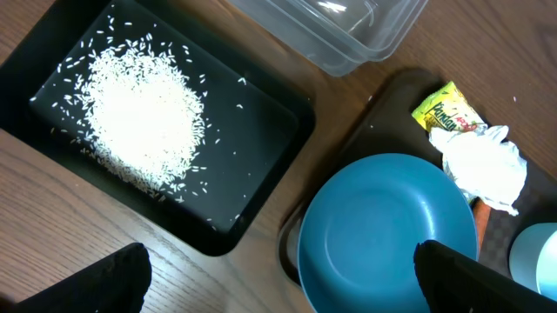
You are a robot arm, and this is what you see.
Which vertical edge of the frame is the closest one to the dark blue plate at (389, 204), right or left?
Right.
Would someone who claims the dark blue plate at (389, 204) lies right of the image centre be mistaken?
No.
